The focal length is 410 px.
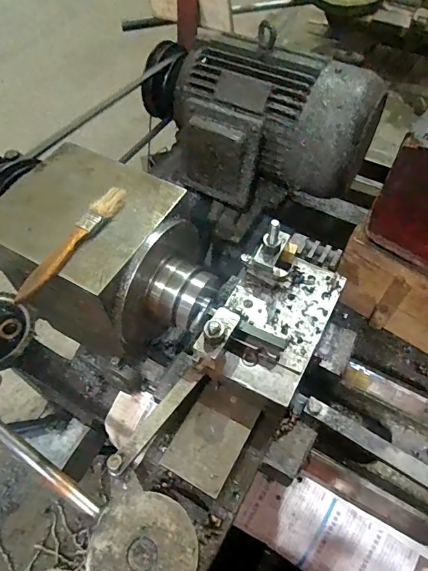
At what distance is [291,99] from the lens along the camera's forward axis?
579 millimetres

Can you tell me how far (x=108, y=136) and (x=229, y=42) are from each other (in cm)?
123.3

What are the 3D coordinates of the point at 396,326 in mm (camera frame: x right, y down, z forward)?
(284, 64, 642)

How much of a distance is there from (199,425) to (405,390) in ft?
0.806

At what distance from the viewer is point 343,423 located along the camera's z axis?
1.453 ft

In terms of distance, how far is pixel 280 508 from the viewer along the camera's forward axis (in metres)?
0.519

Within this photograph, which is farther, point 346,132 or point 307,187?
point 307,187

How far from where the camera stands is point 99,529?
1.261ft

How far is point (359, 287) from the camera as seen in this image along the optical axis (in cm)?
62.2

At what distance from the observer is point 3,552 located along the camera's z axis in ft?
3.664

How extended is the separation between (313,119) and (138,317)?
0.367 m

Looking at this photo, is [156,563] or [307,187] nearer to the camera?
[156,563]

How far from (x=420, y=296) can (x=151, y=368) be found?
0.379 metres

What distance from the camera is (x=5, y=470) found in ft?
3.999

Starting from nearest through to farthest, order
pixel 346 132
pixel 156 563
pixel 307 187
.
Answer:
1. pixel 156 563
2. pixel 346 132
3. pixel 307 187

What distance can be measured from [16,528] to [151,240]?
114.8cm

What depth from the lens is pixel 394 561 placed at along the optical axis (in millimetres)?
477

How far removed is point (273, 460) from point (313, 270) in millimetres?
222

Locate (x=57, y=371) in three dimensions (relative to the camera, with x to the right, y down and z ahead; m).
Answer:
(-0.247, 0.136, 0.651)

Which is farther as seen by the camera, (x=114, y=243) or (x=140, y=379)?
(x=140, y=379)

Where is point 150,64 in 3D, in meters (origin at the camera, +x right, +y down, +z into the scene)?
(-0.106, -0.369, 0.689)

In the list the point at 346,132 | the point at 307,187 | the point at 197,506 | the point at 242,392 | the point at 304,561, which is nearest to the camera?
the point at 197,506

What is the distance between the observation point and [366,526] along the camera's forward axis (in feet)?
1.613
